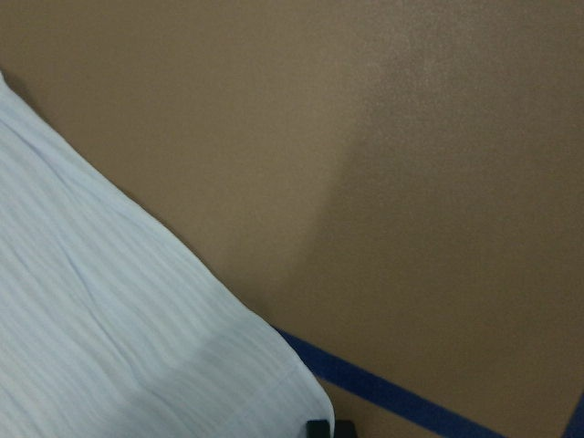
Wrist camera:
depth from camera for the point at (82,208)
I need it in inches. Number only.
6.3
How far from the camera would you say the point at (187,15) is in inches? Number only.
6.3
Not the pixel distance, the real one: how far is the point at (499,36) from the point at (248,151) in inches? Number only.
4.0
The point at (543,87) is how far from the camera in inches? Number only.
6.0
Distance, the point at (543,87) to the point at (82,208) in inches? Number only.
7.0
